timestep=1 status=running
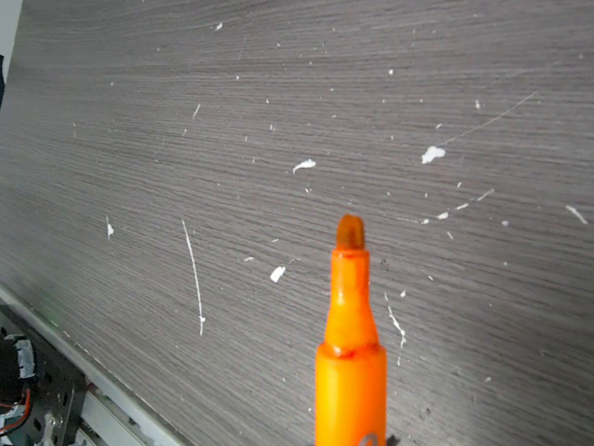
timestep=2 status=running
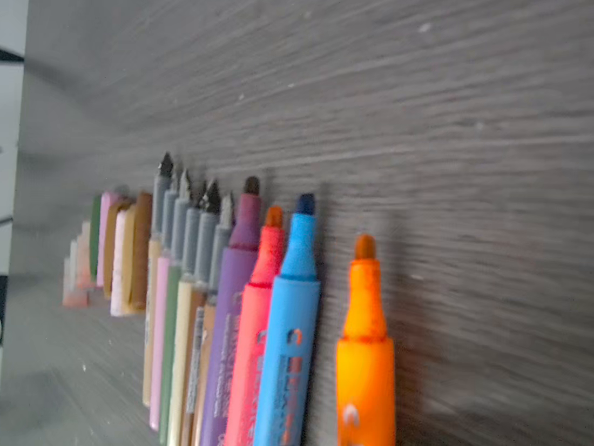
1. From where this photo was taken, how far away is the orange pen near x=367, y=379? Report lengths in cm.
about 8.5 cm
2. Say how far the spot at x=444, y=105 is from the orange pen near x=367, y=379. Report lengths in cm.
about 6.9 cm
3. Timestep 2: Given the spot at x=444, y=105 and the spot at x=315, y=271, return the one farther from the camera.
the spot at x=315, y=271
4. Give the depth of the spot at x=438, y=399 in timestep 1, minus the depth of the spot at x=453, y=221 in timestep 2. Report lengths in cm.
5.8 cm
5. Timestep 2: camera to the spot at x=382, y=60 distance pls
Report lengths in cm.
about 11.2 cm
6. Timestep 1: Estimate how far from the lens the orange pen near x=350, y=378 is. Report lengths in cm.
about 6.6 cm
